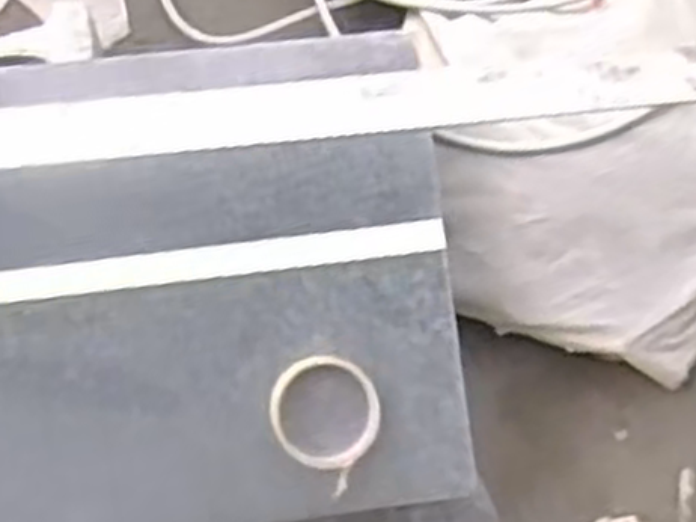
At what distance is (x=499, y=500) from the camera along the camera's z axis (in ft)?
3.93

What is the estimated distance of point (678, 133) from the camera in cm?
108.3

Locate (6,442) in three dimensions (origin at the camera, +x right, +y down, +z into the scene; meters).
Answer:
(-0.275, 0.144, 0.970)

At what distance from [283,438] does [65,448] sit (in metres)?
0.18

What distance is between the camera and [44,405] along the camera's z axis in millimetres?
968

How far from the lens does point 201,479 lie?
0.96 m

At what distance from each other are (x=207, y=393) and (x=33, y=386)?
140mm

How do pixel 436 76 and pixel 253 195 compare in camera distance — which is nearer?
pixel 436 76

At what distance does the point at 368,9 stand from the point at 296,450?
43.4cm

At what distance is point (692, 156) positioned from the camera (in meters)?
1.09

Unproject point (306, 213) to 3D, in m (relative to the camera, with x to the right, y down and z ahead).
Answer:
(-0.034, -0.040, 0.975)

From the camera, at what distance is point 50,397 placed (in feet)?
3.17

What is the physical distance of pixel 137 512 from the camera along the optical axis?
3.185ft

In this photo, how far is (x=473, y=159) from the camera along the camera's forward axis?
1093 mm

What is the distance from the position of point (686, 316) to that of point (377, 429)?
14.24 inches

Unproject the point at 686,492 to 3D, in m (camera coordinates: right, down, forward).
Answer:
(0.340, 0.230, 1.232)

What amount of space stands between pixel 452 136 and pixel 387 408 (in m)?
0.26

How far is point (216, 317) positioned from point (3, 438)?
0.20m

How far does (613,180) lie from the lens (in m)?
1.07
